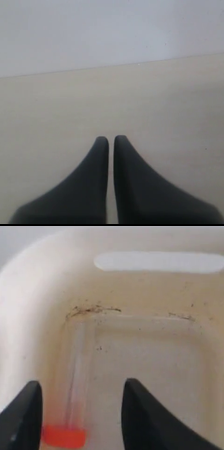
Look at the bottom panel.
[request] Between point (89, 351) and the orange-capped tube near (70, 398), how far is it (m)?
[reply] It's about 0.044 metres.
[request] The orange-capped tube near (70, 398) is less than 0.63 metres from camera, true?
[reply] Yes
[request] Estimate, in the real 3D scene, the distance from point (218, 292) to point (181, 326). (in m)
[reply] Looks like 0.066 metres.
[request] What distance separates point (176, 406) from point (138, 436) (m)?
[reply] It's about 0.172 metres.
